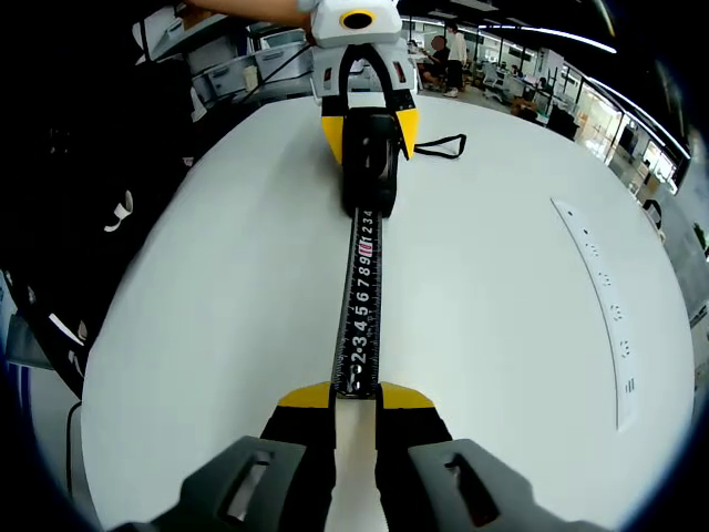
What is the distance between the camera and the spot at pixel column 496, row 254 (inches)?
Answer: about 6.9 inches
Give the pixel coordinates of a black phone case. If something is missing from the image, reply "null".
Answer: null
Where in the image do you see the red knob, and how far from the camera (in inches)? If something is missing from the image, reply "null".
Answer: null
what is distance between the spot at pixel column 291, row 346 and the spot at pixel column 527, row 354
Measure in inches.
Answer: about 6.4 inches
